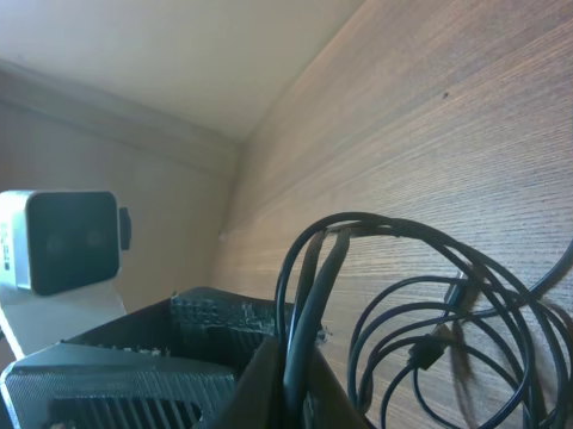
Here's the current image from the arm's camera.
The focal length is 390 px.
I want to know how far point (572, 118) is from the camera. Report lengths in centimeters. Somewhere near 20.3 cm.
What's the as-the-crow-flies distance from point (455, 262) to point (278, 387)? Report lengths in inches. Close to 8.0 in.
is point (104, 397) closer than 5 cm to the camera Nope
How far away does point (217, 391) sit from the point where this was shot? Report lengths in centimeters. Its depth is about 10.3 cm.
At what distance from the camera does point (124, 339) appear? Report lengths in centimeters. Roughly 16.1 cm.
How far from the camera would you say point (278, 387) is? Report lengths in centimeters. Looks like 7.1 cm.
